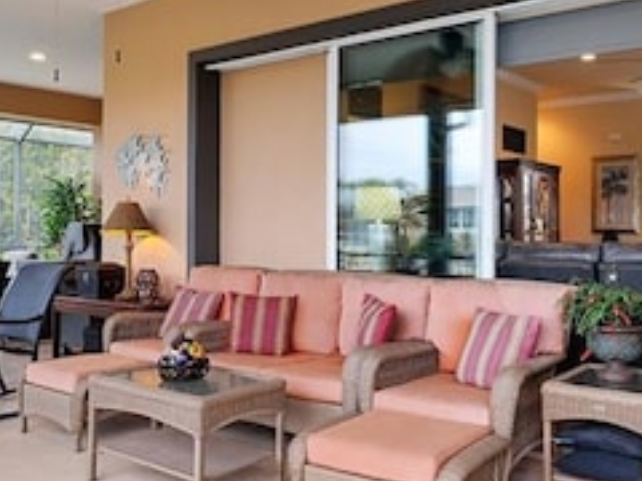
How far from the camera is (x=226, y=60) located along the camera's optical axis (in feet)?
18.3

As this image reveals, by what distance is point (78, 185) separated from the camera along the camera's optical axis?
10668 mm

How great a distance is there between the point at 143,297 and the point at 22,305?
946mm

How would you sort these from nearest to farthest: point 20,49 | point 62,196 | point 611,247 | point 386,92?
point 611,247 < point 386,92 < point 20,49 < point 62,196

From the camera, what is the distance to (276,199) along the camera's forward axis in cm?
563

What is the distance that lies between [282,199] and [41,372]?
7.39 feet

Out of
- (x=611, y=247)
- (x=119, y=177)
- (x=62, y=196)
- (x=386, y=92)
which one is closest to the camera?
(x=611, y=247)

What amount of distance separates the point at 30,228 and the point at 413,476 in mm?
9731

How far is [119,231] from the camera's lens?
240 inches

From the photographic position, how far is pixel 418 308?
378 centimetres

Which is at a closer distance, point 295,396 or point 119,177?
point 295,396

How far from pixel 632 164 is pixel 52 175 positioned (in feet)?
27.8

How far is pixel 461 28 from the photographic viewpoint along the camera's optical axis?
4.15 metres

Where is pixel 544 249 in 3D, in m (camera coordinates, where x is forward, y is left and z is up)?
(4.18, -1.45, -0.06)

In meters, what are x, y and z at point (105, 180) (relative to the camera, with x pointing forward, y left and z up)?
(6.86, 1.89, 0.55)

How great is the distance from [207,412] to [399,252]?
201cm

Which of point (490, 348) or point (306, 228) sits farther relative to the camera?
point (306, 228)

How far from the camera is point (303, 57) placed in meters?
5.40

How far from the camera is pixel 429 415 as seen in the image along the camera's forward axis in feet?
9.52

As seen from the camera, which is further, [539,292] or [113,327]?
[113,327]

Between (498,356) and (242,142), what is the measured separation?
3.43 m

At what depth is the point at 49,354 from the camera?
6.88 metres

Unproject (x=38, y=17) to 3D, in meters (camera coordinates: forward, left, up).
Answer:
(7.07, 2.53, 2.09)
